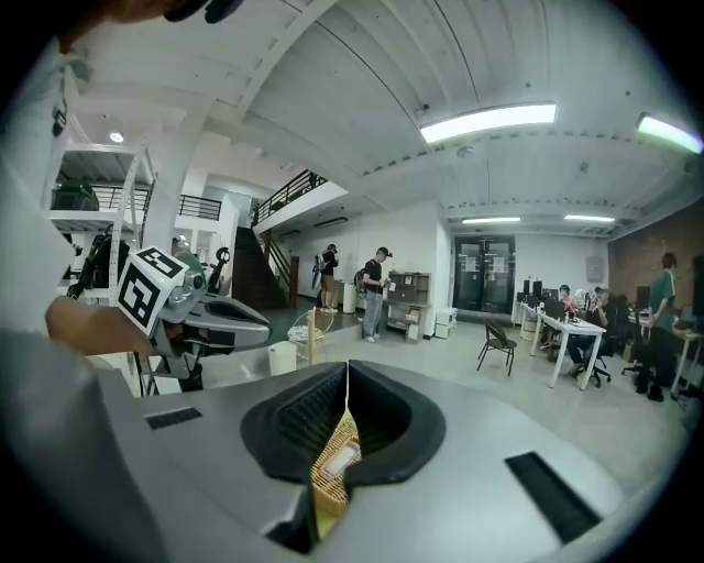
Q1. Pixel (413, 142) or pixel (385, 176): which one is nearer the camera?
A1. pixel (413, 142)

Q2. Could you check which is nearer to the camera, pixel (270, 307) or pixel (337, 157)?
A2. pixel (337, 157)

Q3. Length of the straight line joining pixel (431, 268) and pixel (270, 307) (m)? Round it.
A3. about 3.7 m

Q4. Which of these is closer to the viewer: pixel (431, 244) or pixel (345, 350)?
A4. pixel (345, 350)

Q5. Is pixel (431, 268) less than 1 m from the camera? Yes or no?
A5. no

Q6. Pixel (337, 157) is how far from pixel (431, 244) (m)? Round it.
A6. about 2.3 m

